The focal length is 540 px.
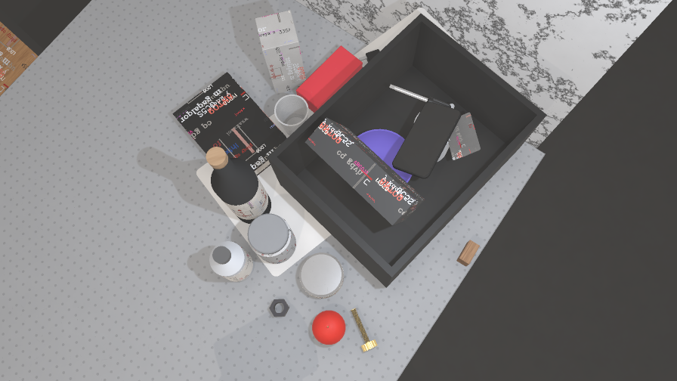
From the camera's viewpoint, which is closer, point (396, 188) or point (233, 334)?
point (396, 188)

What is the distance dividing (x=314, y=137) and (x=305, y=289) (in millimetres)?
297

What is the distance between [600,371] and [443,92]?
1.306 m

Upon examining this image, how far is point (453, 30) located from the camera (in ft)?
4.401

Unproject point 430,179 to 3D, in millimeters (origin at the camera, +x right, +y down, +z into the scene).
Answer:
(187, -22, 1100)

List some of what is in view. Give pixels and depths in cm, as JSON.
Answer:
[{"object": "nut", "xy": [273, 305], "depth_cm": 102.7}, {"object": "block", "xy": [329, 78], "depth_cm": 112.3}, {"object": "phone", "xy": [426, 140], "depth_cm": 97.8}]

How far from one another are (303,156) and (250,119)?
15.5cm

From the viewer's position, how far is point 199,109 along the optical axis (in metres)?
1.128

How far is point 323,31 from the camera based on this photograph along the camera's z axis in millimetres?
1207

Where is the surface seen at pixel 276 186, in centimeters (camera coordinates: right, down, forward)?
(-12.7, -0.9, 111.0)

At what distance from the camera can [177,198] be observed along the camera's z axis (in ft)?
3.642

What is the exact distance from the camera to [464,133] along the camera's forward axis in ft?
3.284

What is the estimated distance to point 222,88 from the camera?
114.0 centimetres

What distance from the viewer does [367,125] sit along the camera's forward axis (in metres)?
1.138

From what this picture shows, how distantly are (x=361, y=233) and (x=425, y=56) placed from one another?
383 millimetres

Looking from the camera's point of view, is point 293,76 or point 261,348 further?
point 293,76

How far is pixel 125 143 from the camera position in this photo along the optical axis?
1.148 m

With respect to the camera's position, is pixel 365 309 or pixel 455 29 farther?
pixel 455 29
